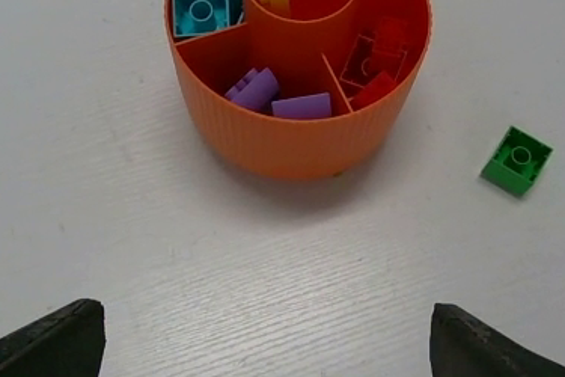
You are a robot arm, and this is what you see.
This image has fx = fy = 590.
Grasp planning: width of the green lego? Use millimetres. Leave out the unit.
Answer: 33
